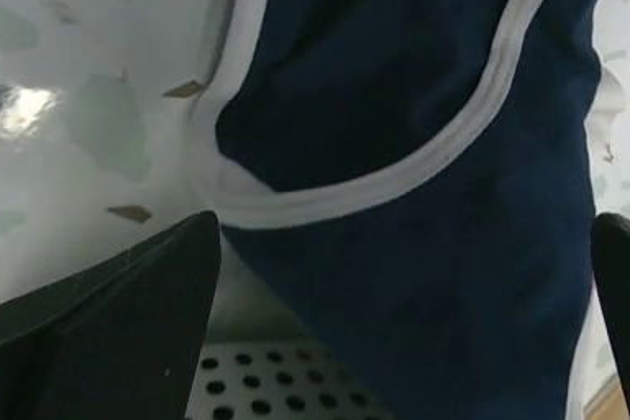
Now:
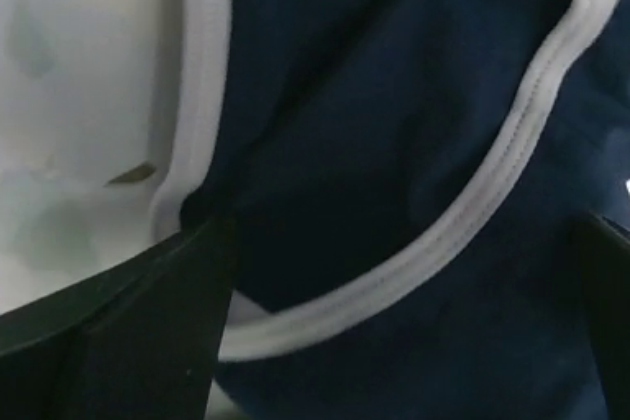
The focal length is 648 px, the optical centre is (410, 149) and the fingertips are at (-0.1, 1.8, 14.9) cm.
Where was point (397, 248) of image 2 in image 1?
[401, 156]
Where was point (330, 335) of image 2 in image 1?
[342, 214]
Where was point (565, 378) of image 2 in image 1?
[535, 262]
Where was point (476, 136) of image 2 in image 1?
[463, 74]
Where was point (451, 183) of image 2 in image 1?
[445, 108]
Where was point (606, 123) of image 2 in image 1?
[559, 71]
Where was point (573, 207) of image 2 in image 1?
[541, 137]
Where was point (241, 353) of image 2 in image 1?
[260, 223]
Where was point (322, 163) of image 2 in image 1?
[331, 83]
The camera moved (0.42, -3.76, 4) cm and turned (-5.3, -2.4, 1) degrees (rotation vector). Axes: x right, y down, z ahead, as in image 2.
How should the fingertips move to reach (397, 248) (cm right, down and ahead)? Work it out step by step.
Match in image 1: (401, 156)
Lens distortion: small
With the camera's turn undone = (401, 156) rotated by (5.3, 2.4, -1) degrees = (428, 96)
Disparity in y = 96 - 248 = -152 px
Pixels from centre = 96 - 149 = -53 px
Depth = (focal length × move down - pixels from centre × move ahead) / disparity = (648 × (-3.76) - (-53) × 4) / (-152) = (-2436.48 - (-212)) / (-152) = -2224.48 / (-152) = 14.6 cm
Right of the camera = (x - centre x) × depth / focal length = (397 - 410) × 14.6 / 648 = -0.3 cm
Down from the camera = (y - centre y) × depth / focal length = (248 - 149) × 14.6 / 648 = 2.2 cm
Offset = (right, down, depth) - fingertips = (-0.3, 2.2, 14.6) - (-0.1, 1.8, 14.9) = (-0.2, 0.4, -0.3) cm
Between the fingers? yes
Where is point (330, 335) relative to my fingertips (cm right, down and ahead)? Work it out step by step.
Match in image 1: (342, 214)
Lens distortion: small
With the camera's turn undone = (342, 214) rotated by (5.3, 2.4, -1) degrees = (370, 155)
Disparity in y = 155 - 335 = -180 px
Pixels from centre = 155 - 149 = 6 px
Depth = (focal length × move down - pixels from centre × move ahead) / disparity = (648 × (-3.76) - 6 × 4) / (-180) = (-2436.48 - 24) / (-180) = -2460.48 / (-180) = 13.7 cm
Right of the camera = (x - centre x) × depth / focal length = (330 - 410) × 13.7 / 648 = -1.7 cm
Down from the camera = (y - centre y) × depth / focal length = (335 - 149) × 13.7 / 648 = 3.9 cm
Offset = (right, down, depth) - fingertips = (-1.7, 3.9, 13.7) - (-0.1, 1.8, 14.9) = (-1.6, 2.1, -1.2) cm
Between the fingers? yes
